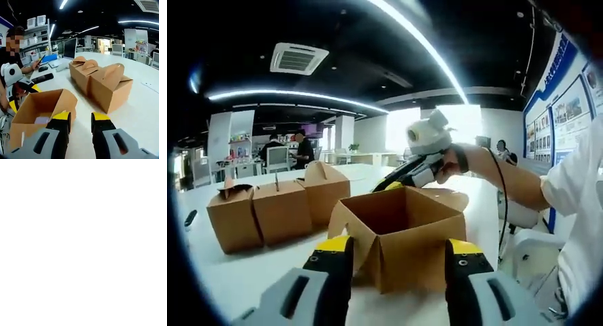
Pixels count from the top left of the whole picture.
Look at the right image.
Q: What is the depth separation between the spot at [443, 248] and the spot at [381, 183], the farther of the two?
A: 16.1 centimetres
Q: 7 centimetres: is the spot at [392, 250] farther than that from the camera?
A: Yes
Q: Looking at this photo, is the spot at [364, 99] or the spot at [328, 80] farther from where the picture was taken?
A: The spot at [364, 99]
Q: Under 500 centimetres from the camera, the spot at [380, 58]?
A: Yes
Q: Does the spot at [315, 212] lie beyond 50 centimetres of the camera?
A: No
